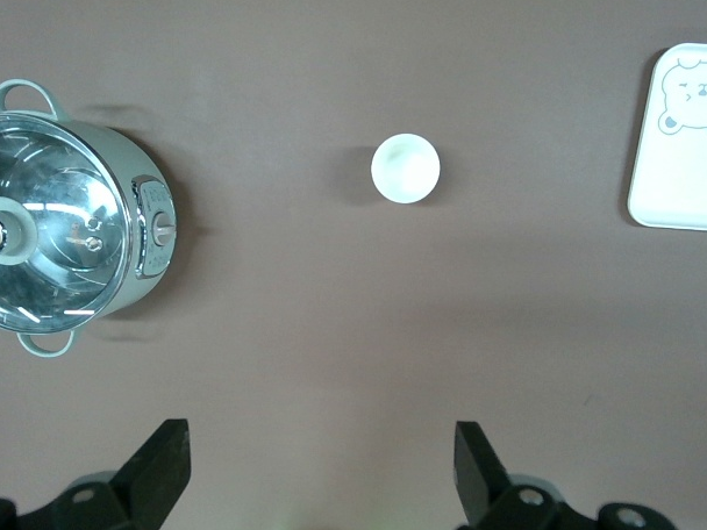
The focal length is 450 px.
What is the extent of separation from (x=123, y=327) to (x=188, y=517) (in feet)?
1.064

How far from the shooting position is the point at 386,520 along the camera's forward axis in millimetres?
688

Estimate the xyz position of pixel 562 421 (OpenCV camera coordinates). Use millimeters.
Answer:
(304, 228, 649)

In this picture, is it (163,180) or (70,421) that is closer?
(163,180)

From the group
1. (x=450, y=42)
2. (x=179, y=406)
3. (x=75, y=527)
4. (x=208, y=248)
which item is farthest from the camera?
(x=179, y=406)

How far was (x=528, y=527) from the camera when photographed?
9.3 centimetres

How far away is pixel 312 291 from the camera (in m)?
0.627

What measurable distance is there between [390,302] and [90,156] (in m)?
0.399

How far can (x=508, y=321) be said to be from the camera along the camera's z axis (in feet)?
2.051

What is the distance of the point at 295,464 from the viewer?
67.6 centimetres

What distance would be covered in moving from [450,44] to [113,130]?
0.452 metres

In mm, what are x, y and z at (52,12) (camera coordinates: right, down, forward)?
(-383, -322, 575)

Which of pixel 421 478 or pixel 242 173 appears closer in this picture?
pixel 242 173

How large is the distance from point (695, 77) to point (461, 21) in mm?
297

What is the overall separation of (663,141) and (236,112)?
546 millimetres

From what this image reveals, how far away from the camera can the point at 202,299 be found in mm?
635

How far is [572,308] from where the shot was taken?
0.619m

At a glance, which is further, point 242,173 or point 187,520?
point 187,520

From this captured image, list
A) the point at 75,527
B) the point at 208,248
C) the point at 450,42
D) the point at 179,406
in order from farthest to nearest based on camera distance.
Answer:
the point at 179,406
the point at 208,248
the point at 450,42
the point at 75,527

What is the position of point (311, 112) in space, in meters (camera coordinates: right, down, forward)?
(-0.055, -0.197, 0.586)

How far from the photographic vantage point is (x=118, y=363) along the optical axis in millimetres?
657

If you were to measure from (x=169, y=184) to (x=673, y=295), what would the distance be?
702mm

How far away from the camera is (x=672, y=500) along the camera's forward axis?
665mm
